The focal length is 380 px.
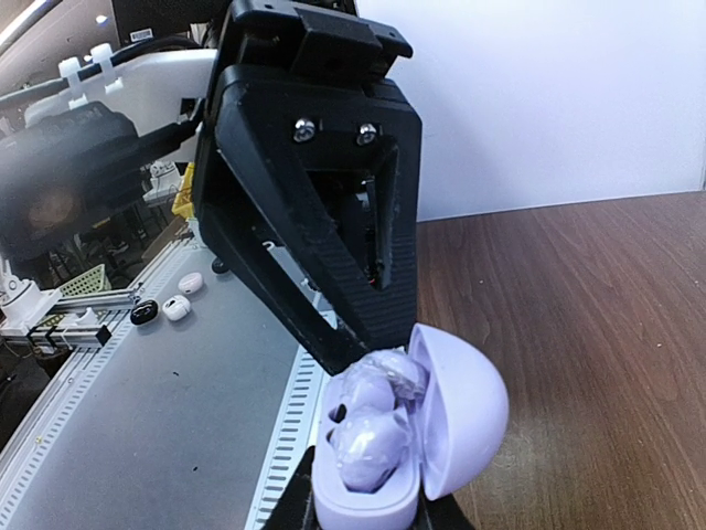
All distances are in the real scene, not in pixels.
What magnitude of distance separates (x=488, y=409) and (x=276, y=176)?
0.236 feet

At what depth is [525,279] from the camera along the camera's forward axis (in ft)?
1.522

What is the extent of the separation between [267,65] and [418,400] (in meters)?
0.101

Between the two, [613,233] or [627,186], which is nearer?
[613,233]

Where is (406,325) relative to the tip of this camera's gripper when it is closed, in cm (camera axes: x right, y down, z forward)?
(1.1, -3.8, 0.6)

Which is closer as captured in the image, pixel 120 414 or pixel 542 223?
pixel 120 414

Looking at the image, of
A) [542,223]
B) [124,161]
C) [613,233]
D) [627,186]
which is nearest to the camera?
[124,161]

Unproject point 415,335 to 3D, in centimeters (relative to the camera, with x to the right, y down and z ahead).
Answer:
(1.3, 1.7, 8.7)

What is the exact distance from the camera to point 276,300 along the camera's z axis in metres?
0.117

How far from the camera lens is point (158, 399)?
1.332 feet

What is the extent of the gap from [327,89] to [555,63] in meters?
0.632

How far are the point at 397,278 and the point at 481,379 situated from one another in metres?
0.038

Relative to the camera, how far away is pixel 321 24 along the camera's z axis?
0.096 m

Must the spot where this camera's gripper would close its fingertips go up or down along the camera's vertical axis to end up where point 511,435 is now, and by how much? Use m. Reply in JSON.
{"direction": "down", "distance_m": 0.097}

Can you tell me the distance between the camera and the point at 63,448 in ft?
1.125

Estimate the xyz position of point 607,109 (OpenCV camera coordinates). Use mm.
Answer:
(470, -288, 558)

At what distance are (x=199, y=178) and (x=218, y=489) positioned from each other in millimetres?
304

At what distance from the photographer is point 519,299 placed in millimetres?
436

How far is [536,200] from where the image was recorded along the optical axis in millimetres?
672

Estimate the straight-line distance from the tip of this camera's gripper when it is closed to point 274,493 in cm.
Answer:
25.4

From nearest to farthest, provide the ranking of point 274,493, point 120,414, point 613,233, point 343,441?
point 343,441, point 274,493, point 120,414, point 613,233

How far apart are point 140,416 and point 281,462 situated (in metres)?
0.210

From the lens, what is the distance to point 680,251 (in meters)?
0.421

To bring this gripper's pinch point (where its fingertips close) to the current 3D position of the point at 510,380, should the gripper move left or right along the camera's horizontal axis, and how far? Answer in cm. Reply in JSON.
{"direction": "right", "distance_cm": 14.9}

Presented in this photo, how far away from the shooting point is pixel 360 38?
0.102 meters

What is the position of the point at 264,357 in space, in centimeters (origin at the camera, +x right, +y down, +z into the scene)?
(-11.6, 11.7, 44.3)

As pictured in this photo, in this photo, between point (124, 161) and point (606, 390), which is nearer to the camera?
point (124, 161)
